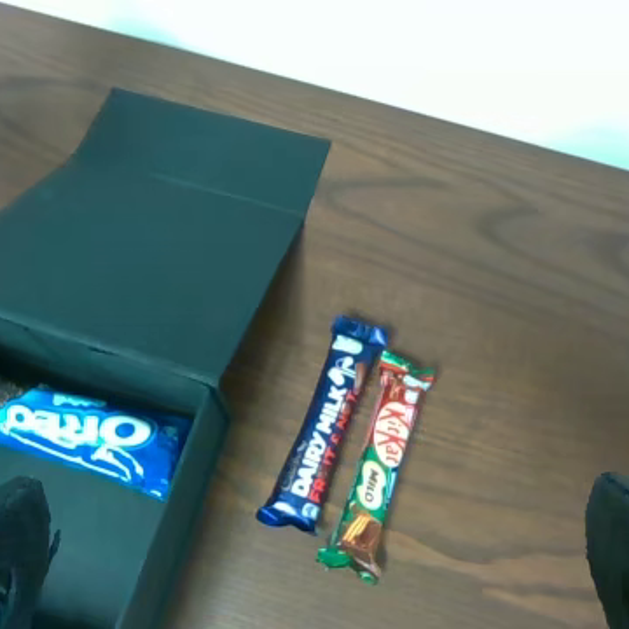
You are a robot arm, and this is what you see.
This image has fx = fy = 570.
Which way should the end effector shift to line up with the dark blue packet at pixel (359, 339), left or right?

Right.

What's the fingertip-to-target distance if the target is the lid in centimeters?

Approx. 31.3 cm.

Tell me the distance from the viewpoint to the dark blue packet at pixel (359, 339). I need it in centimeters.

Approx. 39.3 cm.

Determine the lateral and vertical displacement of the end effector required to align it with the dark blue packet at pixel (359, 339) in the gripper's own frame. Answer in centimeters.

3.2 cm to the right and 10.9 cm down.

